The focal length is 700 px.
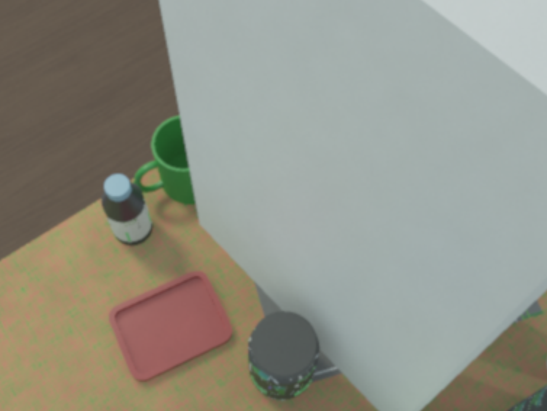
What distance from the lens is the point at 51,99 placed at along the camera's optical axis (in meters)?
2.14

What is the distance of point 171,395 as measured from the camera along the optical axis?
33.94 inches

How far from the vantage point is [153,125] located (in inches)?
82.66

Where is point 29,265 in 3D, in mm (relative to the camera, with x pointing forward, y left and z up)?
(935, 323, -79)

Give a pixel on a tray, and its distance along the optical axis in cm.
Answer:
[170, 326], 89.8 cm

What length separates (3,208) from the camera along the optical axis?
1969 mm

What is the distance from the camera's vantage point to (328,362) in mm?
883

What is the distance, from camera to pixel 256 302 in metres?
0.92

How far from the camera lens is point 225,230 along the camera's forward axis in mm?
879

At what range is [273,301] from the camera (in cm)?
91.7

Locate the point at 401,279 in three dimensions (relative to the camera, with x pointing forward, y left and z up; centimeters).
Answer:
(55.6, -10.1, -5.8)
